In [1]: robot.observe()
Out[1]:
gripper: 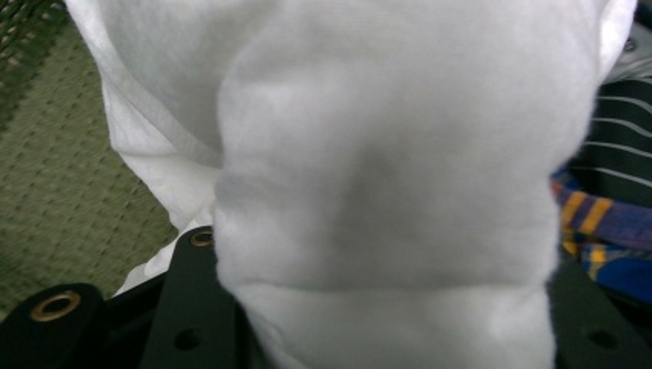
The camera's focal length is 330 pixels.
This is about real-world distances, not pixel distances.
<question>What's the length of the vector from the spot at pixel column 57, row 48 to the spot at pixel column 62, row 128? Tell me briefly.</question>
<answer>Best guess: 0.090 meters.</answer>
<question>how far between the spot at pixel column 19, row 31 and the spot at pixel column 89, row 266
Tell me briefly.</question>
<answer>Roughly 0.269 meters.</answer>
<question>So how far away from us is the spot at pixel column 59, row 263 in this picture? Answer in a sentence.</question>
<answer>That's 0.344 meters.</answer>
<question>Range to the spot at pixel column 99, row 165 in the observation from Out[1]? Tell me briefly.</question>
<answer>Close to 0.352 meters.</answer>
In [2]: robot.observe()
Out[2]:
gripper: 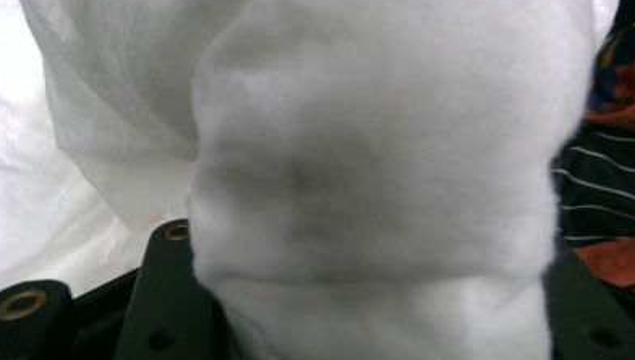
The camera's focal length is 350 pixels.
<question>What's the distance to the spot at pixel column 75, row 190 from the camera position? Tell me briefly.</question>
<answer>About 0.261 meters.</answer>
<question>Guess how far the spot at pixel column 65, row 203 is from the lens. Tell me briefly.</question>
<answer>Approximately 0.257 meters.</answer>
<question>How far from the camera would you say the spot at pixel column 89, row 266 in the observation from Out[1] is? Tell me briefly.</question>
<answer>0.343 meters or so.</answer>
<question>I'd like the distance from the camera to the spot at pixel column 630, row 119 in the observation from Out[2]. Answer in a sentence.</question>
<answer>It's roughly 0.351 meters from the lens.</answer>
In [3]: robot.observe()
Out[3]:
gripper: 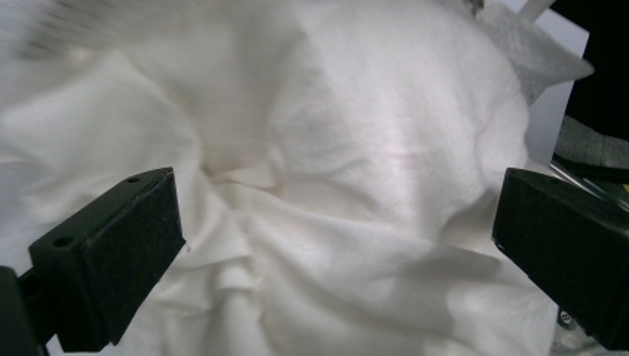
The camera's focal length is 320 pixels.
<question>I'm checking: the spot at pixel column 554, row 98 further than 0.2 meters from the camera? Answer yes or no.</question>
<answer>Yes.</answer>
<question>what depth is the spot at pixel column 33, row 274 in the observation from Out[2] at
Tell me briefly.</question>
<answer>About 0.242 meters from the camera.</answer>
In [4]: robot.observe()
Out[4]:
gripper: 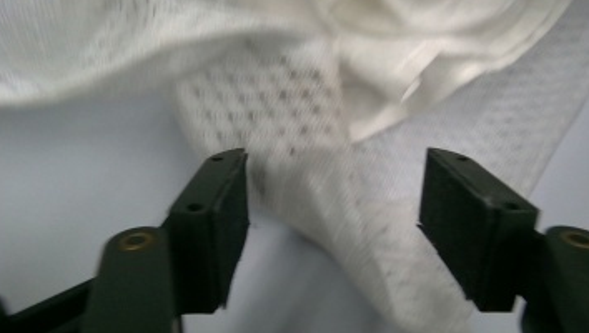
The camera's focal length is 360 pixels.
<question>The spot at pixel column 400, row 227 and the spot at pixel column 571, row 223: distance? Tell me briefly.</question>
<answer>Best guess: 0.088 meters.</answer>
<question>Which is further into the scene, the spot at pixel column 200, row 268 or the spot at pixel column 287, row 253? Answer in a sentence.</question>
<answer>The spot at pixel column 287, row 253 lies farther out.</answer>
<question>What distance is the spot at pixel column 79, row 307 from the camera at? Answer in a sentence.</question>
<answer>Its depth is about 0.064 meters.</answer>
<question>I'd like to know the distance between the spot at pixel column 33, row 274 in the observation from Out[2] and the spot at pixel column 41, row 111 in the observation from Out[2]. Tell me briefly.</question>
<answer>Looks like 0.121 meters.</answer>
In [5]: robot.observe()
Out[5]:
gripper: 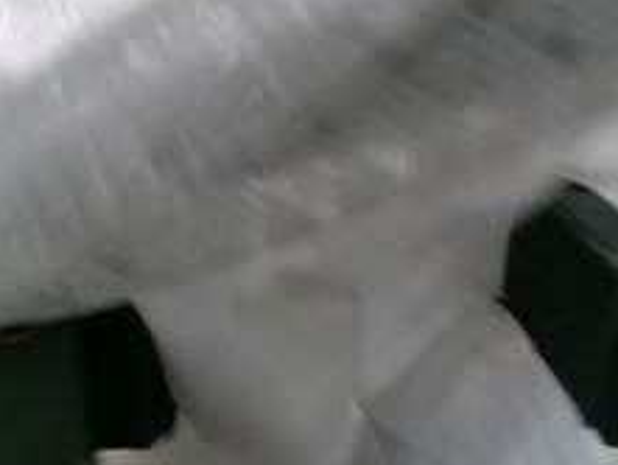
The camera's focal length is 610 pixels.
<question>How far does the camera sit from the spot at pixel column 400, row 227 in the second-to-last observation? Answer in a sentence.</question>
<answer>Its depth is about 0.124 meters.</answer>
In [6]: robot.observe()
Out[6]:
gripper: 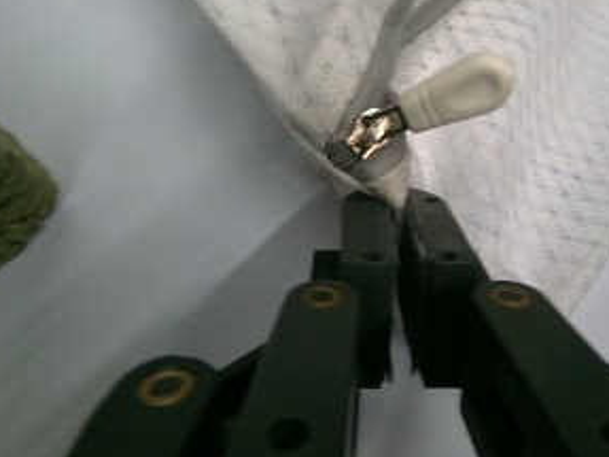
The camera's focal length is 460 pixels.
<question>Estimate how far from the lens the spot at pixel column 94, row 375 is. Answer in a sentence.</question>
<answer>The camera is 0.100 meters from the spot at pixel column 94, row 375.</answer>
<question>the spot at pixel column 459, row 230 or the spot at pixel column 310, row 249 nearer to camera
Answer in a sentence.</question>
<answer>The nearer one is the spot at pixel column 459, row 230.</answer>
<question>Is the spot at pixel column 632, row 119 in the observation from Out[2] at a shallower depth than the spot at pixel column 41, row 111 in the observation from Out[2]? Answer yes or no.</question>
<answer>No.</answer>
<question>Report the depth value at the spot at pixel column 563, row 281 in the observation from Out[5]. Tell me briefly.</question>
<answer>Close to 0.088 meters.</answer>
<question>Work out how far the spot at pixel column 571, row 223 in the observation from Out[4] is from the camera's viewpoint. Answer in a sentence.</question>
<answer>The camera is 0.150 meters from the spot at pixel column 571, row 223 in the observation from Out[4].</answer>
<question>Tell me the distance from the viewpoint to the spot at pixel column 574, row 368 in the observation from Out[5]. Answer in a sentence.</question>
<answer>The camera is 0.085 meters from the spot at pixel column 574, row 368 in the observation from Out[5].</answer>
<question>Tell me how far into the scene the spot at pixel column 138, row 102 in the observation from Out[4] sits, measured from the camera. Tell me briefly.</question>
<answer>About 0.153 meters.</answer>
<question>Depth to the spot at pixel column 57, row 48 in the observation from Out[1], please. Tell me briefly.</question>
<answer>Roughly 0.363 meters from the viewpoint.</answer>
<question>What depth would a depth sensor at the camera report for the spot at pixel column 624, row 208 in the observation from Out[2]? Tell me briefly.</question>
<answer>0.322 meters or so.</answer>
